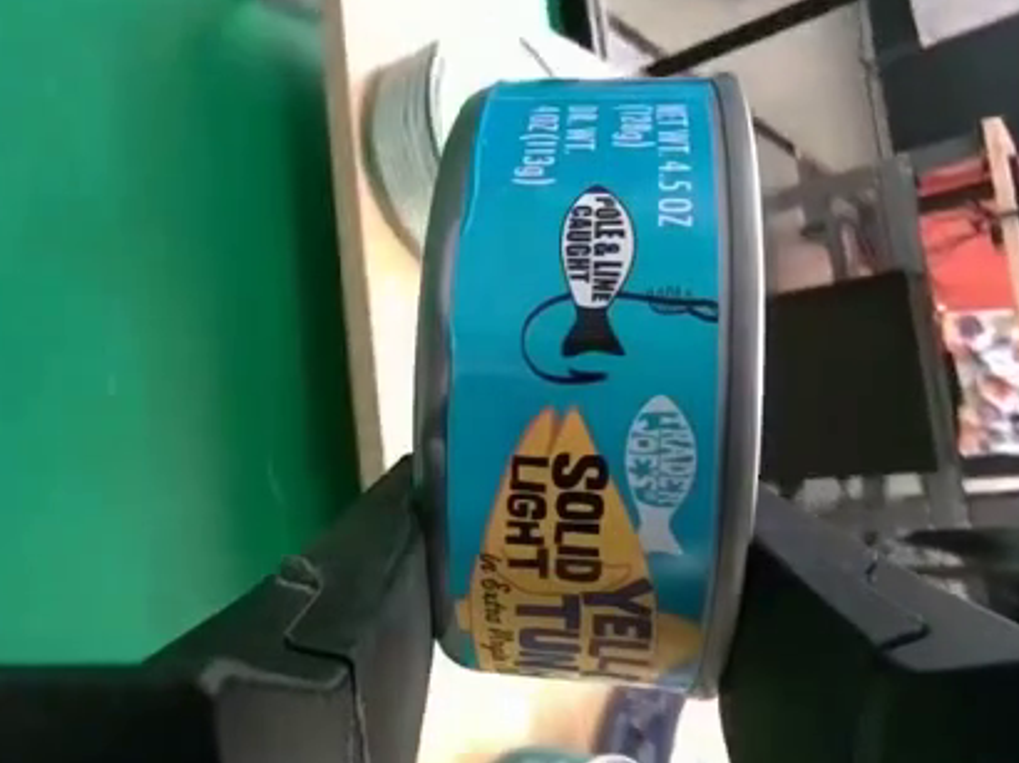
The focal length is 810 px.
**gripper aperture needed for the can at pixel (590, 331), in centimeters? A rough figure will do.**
Maybe 3 centimeters.

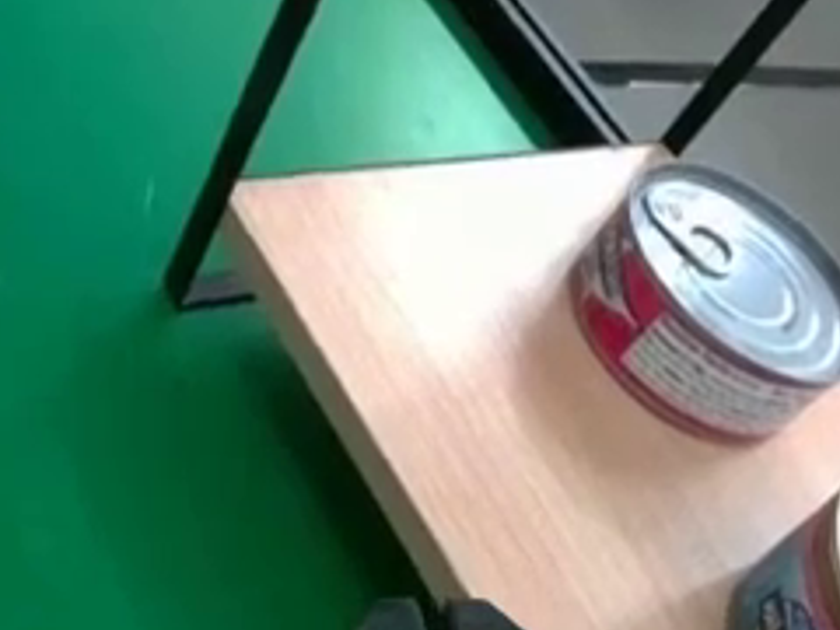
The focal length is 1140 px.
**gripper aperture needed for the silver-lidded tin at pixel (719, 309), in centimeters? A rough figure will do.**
Maybe 7 centimeters.

